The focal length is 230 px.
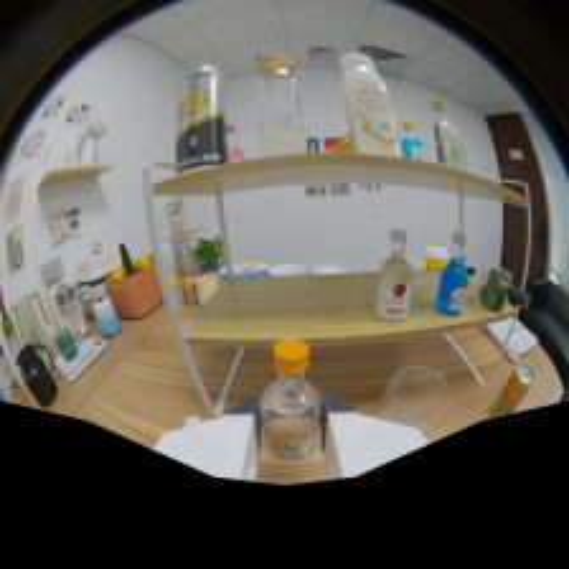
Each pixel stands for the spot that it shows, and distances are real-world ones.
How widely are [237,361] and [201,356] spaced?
0.296 feet

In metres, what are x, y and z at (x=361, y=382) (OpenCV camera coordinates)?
(0.132, 0.165, 0.339)

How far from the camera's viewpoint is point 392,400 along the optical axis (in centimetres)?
15.1

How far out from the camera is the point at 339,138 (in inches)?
64.08

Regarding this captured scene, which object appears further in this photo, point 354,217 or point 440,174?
point 354,217

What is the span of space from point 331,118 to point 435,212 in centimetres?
136.0

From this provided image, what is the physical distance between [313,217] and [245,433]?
197.8 centimetres

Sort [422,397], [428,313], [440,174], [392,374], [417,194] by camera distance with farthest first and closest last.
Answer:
1. [417,194]
2. [392,374]
3. [428,313]
4. [422,397]
5. [440,174]

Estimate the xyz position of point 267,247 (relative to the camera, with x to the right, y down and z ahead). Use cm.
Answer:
(-15.5, -35.9, 204.7)

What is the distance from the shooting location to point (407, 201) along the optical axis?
1.76m

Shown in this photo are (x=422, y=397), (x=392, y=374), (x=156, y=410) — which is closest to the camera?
(x=422, y=397)

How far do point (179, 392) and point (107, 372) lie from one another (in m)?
0.23

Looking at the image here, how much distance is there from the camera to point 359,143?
6.50 inches

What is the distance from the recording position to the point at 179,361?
0.42 meters

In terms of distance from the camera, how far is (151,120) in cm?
90.9

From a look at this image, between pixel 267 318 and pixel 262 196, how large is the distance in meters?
1.84

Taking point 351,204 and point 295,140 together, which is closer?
point 295,140

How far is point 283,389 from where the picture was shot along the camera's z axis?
0.334 ft

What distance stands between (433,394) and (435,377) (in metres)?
0.02

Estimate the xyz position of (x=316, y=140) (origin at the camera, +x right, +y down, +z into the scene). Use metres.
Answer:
(0.280, -1.289, 1.651)

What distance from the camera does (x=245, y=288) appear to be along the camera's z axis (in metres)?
0.36

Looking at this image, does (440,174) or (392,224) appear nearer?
(440,174)

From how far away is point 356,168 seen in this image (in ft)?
0.57
